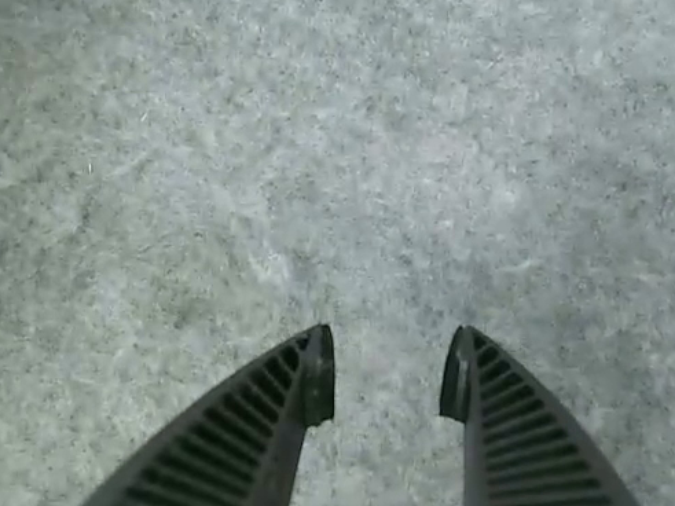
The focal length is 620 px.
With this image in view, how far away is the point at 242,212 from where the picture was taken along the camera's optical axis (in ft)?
0.76

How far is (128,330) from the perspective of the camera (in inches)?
8.84

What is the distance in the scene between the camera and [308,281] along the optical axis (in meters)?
0.23

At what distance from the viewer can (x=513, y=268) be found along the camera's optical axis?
232 millimetres

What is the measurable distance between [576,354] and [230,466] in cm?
16.9

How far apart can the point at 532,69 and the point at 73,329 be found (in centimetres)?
19.9

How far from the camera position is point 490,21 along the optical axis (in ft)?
0.82

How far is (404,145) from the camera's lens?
238 mm

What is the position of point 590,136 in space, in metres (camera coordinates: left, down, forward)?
(-0.100, -0.046, 0.242)

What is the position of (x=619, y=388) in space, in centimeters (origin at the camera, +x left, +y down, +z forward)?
(-10.3, 4.9, 22.6)

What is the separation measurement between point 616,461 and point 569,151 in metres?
0.12

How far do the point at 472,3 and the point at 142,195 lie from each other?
15.1 cm

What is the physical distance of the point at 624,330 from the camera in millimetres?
230

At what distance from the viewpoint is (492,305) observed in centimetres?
22.9

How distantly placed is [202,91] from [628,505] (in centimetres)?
20.5

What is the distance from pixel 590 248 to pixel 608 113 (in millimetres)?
56

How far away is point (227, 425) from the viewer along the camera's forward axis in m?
0.10

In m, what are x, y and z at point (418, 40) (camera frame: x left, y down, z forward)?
(-0.032, -0.085, 0.247)
